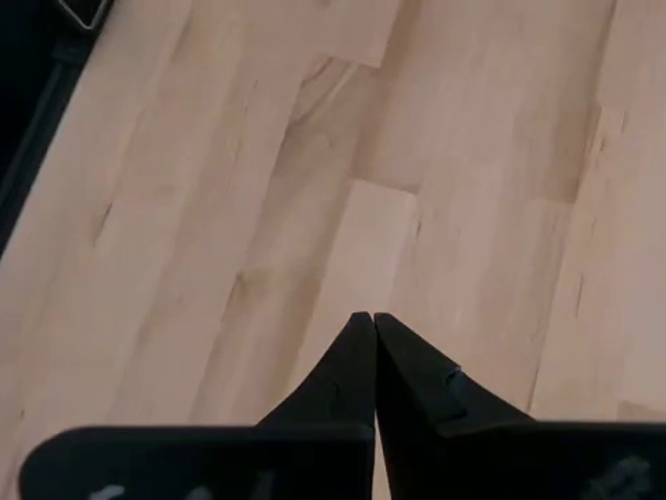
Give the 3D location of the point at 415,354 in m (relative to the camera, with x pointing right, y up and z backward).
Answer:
(0.015, -0.019, -0.080)

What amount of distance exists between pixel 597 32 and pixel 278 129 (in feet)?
0.73

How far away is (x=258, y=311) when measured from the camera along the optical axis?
0.890 feet

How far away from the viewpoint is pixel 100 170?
0.29 meters

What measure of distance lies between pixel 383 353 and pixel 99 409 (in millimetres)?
246

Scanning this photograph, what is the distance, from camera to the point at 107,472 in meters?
0.04

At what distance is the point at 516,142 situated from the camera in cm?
28.5

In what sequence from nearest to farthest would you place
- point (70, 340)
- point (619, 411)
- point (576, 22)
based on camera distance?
point (619, 411)
point (70, 340)
point (576, 22)

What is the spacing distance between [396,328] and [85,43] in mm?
323

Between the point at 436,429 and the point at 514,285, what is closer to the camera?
the point at 436,429

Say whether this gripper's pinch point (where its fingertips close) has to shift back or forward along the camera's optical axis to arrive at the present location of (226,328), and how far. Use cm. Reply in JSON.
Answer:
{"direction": "forward", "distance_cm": 16.1}

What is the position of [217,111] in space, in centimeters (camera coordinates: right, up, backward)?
(-7.7, 9.1, -29.8)

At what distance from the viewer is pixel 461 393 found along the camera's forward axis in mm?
66

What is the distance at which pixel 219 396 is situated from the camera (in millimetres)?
263

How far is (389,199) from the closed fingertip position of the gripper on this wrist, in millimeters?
181

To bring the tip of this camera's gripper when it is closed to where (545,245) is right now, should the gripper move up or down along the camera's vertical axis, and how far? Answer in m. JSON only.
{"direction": "up", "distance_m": 0.022}

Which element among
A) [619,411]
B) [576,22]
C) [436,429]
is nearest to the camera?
[436,429]

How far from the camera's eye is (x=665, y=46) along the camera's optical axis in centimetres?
29.4

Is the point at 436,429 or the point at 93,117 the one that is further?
the point at 93,117

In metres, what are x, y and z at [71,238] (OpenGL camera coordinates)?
(-0.167, 0.007, -0.285)

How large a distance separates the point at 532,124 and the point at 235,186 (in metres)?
0.19

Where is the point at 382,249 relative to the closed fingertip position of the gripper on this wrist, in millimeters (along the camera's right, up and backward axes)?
(20, 20, -166)

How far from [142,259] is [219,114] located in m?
0.11

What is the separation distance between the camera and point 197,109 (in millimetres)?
299

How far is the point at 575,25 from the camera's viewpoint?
0.30 m

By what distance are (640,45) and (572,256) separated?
0.501 ft
